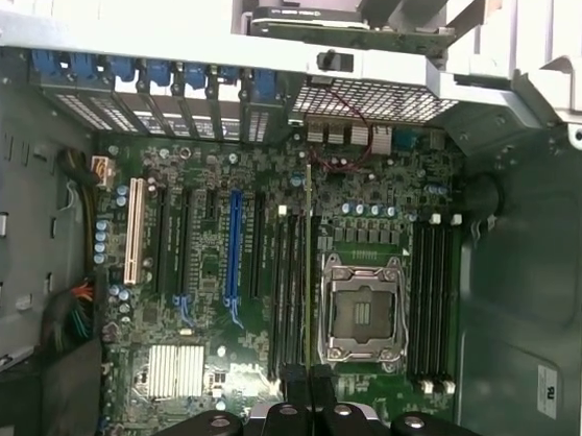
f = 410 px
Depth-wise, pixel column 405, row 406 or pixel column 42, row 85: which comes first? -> Pixel column 42, row 85.
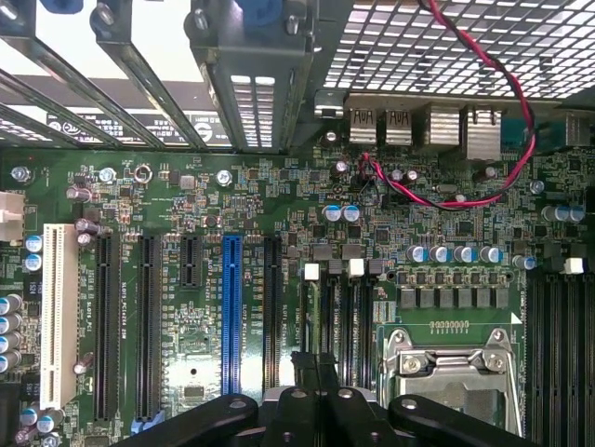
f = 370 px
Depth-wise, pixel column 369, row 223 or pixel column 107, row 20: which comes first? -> Pixel column 107, row 20.
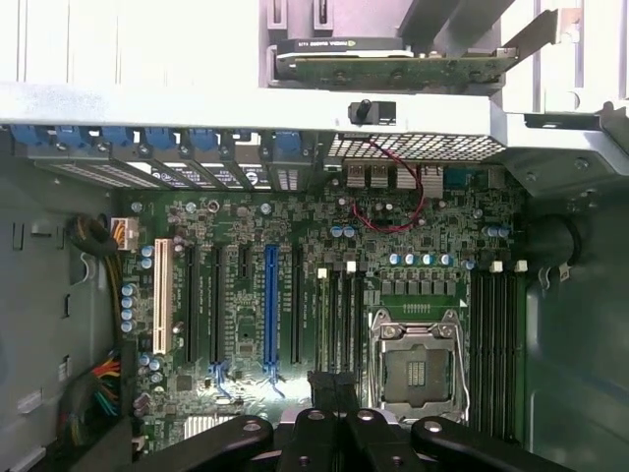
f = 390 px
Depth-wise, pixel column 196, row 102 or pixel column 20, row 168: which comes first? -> Pixel column 196, row 102.
